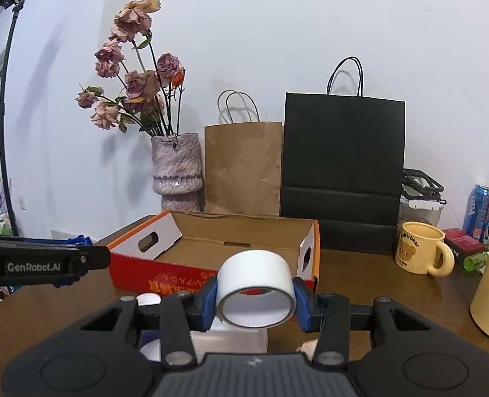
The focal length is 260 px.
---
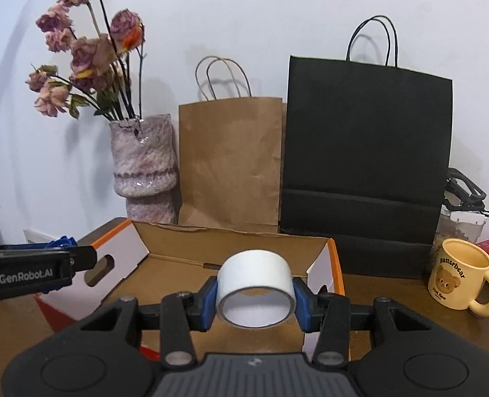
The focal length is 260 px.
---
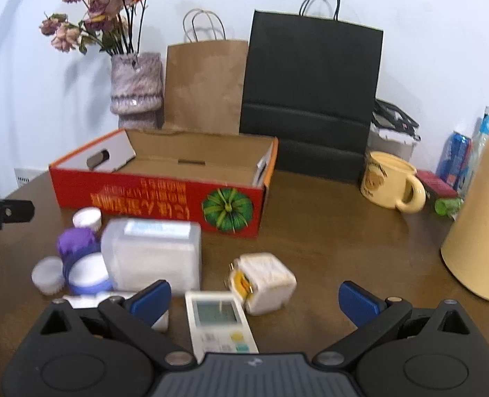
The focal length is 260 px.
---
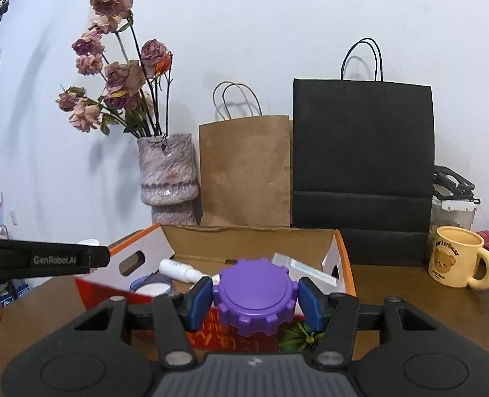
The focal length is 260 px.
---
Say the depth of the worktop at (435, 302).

It's about 27.5 cm away.

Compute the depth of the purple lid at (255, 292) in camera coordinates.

That's 13.0 cm.

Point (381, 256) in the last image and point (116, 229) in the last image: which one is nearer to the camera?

Closer: point (381, 256) in the last image

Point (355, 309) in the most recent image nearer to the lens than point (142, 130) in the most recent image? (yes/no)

Yes.

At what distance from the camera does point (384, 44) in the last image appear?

42.6 cm or so.

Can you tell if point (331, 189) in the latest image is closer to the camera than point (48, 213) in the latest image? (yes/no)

Yes.

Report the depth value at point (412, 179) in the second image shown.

It's about 31.9 cm away.

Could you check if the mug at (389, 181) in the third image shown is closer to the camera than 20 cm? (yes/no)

No.

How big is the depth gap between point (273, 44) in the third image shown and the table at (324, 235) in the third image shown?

Point (273, 44) in the third image shown sits 10.3 cm further back.

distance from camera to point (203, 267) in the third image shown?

26.1 cm.

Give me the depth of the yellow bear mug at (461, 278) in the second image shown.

About 25.1 cm from the camera.

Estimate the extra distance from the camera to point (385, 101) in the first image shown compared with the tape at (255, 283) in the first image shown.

Point (385, 101) in the first image shown is 32.6 cm farther back.

